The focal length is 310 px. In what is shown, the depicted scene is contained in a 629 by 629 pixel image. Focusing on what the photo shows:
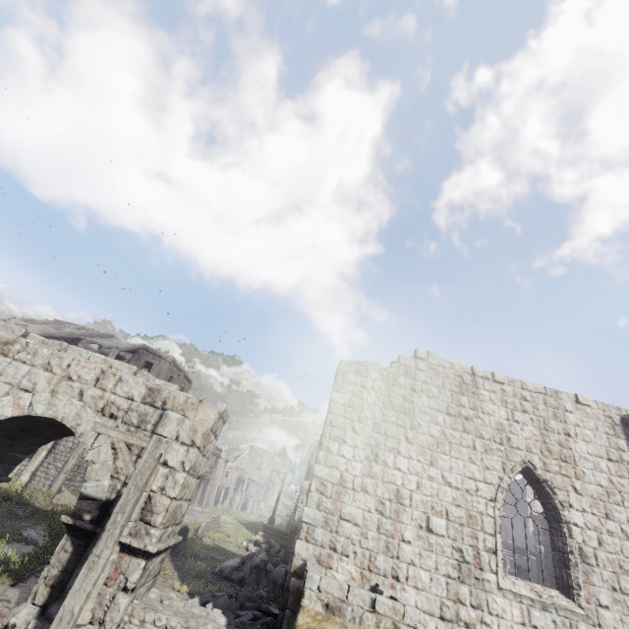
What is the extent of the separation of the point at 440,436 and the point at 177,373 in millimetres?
18807

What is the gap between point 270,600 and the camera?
38.2 ft

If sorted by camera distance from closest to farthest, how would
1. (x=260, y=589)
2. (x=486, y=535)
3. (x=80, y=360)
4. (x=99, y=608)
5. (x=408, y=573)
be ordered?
(x=99, y=608) → (x=408, y=573) → (x=486, y=535) → (x=80, y=360) → (x=260, y=589)

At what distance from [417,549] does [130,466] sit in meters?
7.34

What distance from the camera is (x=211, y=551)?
49.0 ft

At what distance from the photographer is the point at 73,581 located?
6.64 metres

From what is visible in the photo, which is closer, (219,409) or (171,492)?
(171,492)

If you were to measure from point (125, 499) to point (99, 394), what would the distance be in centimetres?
391

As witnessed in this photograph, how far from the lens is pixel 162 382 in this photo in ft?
30.7

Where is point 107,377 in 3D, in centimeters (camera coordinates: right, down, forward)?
(-598, 183, 909)

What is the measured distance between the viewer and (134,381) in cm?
916

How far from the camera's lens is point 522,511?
36.6 m

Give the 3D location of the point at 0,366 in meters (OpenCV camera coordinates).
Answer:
(-8.78, 1.44, 8.80)

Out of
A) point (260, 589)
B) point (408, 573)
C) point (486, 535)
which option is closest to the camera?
point (408, 573)

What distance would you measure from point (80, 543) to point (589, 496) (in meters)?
13.5

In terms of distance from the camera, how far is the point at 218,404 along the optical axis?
1016 centimetres

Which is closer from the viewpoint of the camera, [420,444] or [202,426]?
[202,426]

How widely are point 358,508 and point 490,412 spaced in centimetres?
535

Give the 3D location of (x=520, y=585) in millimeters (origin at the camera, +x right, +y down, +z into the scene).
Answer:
(5263, 6921, 8039)

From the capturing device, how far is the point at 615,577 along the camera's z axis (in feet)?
26.9

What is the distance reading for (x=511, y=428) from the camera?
10.1m

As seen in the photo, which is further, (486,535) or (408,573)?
(486,535)

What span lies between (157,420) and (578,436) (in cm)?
1290
